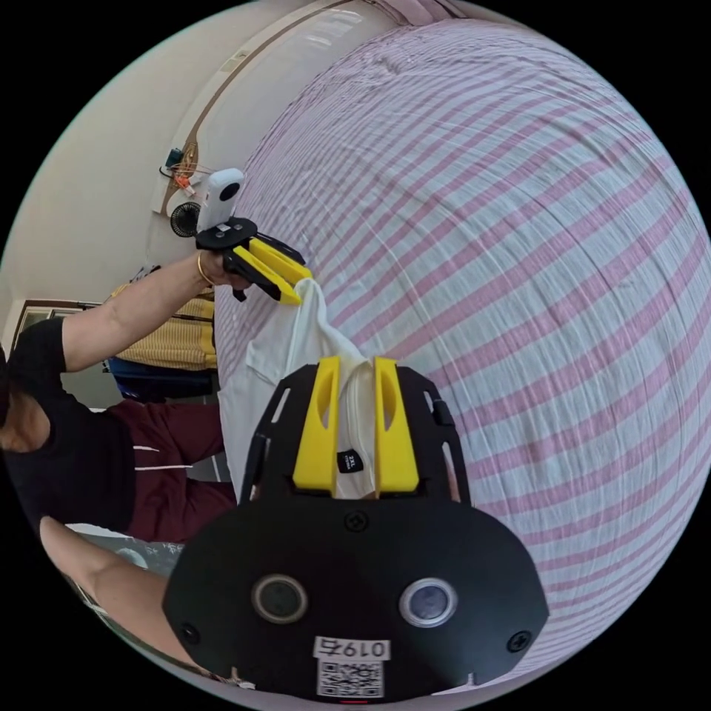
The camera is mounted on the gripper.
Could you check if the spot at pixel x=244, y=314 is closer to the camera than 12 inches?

No.

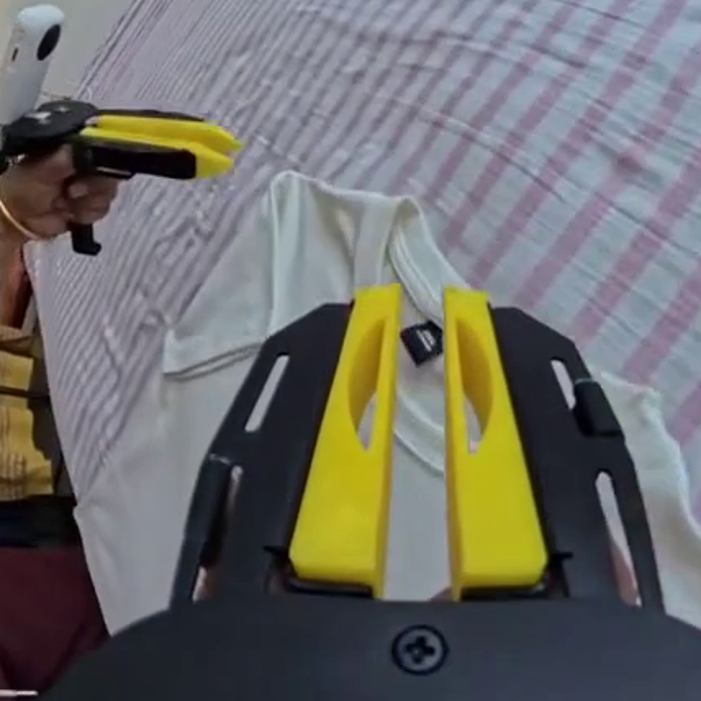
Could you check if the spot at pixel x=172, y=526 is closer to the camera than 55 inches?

Yes.

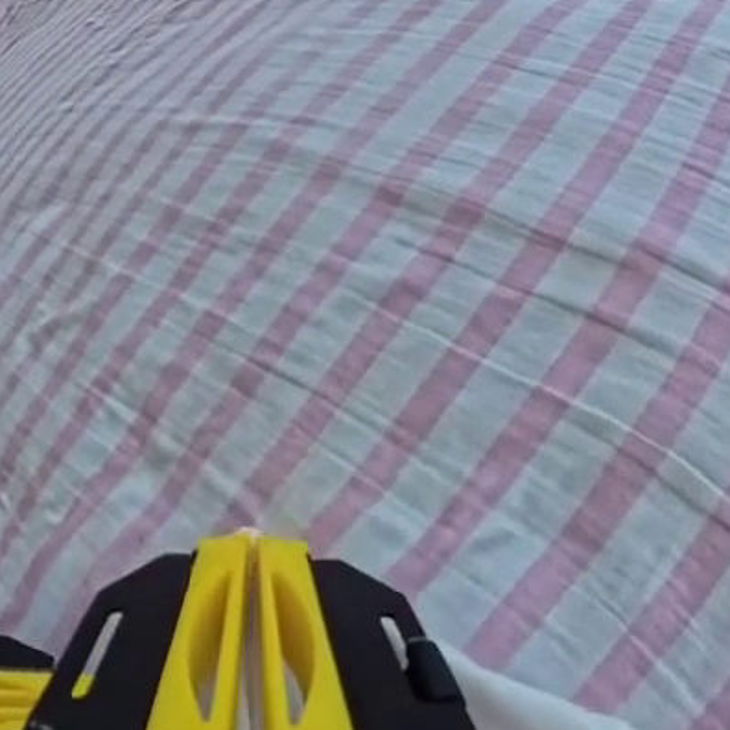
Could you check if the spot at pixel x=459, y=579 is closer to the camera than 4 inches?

No.

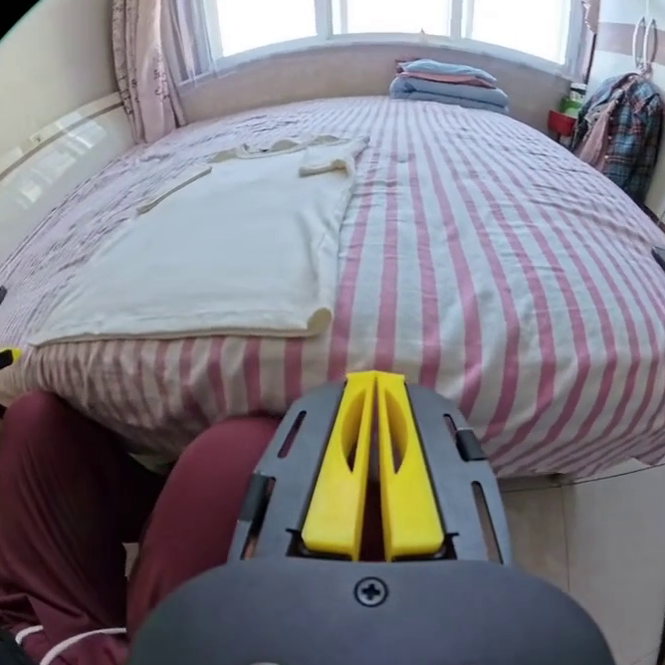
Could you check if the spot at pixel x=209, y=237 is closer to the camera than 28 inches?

Yes.

